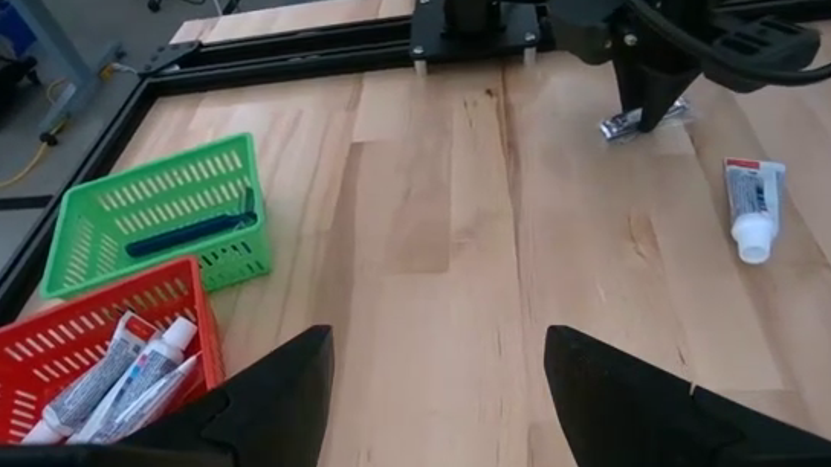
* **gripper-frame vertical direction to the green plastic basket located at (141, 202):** down
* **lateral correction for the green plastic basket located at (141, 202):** left
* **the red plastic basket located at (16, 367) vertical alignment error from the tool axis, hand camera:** 11.6 centimetres down
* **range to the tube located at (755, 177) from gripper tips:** 33.2 centimetres
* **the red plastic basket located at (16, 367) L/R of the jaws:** left
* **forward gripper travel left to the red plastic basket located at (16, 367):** 18.0 centimetres
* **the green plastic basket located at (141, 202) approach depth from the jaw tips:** 29.8 centimetres
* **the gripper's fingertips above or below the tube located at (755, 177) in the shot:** below
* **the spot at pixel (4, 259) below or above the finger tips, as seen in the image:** above
